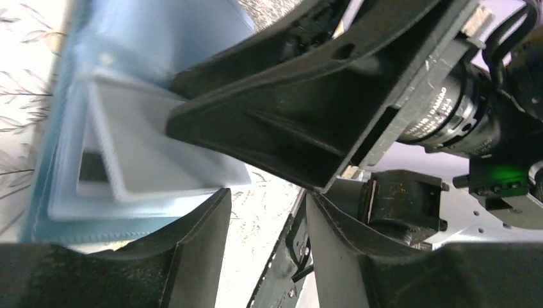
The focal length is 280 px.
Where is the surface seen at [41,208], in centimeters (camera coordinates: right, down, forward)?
(-9.1, 2.0, 10.7)

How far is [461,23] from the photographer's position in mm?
97

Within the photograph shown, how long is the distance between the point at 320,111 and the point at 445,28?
55mm

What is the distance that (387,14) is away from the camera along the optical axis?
100 millimetres

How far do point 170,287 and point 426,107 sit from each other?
5.31 inches

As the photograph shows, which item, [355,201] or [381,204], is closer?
[381,204]

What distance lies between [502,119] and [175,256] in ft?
0.601

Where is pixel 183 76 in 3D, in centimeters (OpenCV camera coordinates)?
(-4.8, -4.3, 14.8)

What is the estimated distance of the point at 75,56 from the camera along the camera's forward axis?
11.3 cm

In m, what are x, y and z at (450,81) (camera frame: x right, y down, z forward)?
(0.088, -0.038, 0.135)

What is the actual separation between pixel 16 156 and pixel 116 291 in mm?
88

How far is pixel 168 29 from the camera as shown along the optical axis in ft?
0.499

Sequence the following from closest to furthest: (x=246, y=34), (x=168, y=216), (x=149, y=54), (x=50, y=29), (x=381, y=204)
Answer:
1. (x=50, y=29)
2. (x=149, y=54)
3. (x=168, y=216)
4. (x=246, y=34)
5. (x=381, y=204)

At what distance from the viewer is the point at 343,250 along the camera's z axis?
0.073 m

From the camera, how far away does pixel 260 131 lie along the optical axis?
128 millimetres

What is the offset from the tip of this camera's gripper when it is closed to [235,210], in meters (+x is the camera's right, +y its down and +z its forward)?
(-0.029, 0.025, 0.077)

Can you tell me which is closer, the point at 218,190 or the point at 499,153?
the point at 218,190

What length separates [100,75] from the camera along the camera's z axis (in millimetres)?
115

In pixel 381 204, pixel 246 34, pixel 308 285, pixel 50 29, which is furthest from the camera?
pixel 308 285

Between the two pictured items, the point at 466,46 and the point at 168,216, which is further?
the point at 168,216

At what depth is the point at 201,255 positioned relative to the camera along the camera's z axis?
0.087 meters

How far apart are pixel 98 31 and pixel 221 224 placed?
0.332ft

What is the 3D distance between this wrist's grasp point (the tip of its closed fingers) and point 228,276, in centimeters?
11.7

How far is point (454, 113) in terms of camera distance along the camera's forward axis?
0.472ft

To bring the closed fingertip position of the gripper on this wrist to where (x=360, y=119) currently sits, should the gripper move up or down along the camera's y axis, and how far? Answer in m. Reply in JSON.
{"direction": "up", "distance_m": 0.035}

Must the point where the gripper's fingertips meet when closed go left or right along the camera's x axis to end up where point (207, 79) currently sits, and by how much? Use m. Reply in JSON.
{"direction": "left", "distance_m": 0.034}
